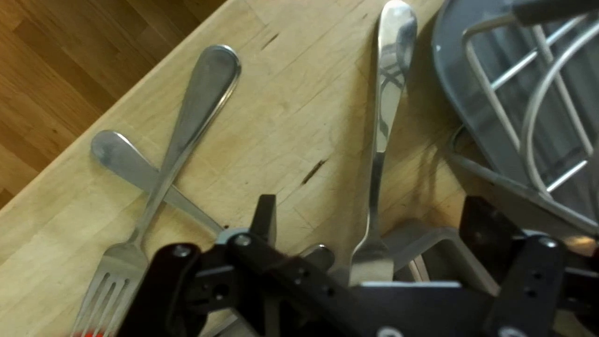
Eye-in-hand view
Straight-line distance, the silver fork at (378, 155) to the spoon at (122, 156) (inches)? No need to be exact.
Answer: It comes to 6 inches.
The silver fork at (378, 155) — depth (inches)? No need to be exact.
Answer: It's about 9 inches away.
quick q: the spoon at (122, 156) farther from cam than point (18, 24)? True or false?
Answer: false
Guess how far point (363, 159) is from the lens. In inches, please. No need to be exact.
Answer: It's 9 inches away.
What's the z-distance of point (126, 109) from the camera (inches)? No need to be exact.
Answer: It's roughly 7 inches from the lens.
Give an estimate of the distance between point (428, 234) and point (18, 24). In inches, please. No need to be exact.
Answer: They're about 47 inches apart.
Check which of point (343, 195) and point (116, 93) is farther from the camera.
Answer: point (116, 93)
